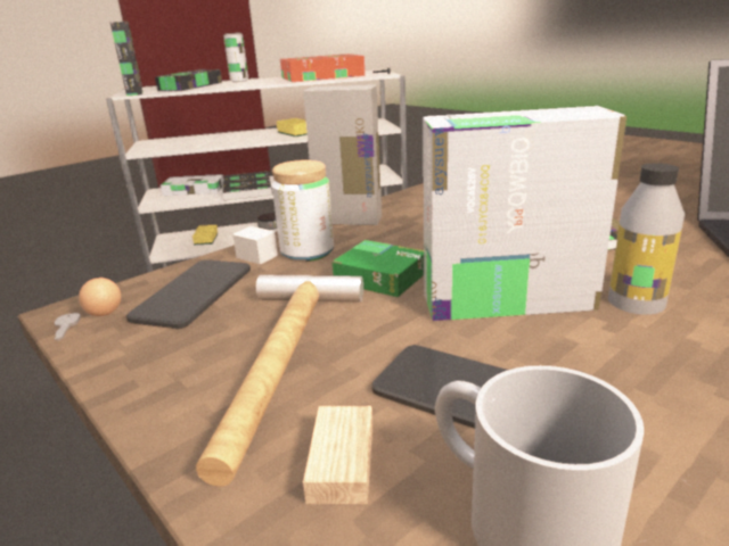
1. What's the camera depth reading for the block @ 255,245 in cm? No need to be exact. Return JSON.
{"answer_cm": 68}
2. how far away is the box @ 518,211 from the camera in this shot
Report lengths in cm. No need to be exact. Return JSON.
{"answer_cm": 49}
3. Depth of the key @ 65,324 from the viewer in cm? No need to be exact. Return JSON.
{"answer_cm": 56}
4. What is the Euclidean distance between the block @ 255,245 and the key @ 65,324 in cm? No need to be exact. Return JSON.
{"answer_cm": 22}
